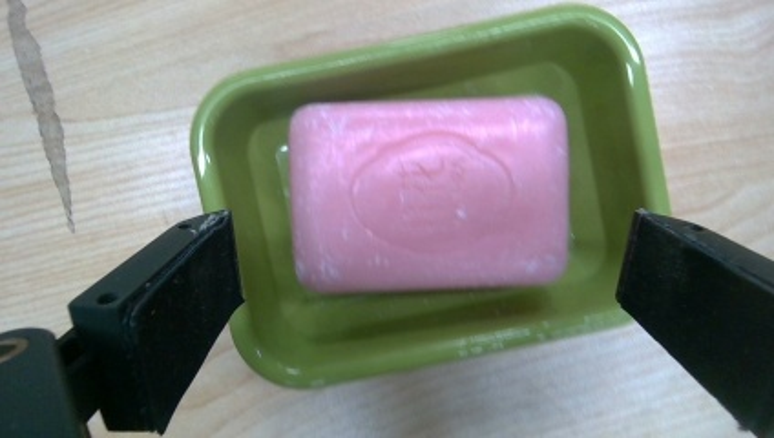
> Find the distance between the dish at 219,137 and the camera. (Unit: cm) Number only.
11.3
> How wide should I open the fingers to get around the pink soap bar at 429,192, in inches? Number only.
2.0
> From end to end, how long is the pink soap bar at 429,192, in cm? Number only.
7.4
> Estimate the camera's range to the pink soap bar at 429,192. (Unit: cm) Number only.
10.2
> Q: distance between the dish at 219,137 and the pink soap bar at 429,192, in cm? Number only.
6.2
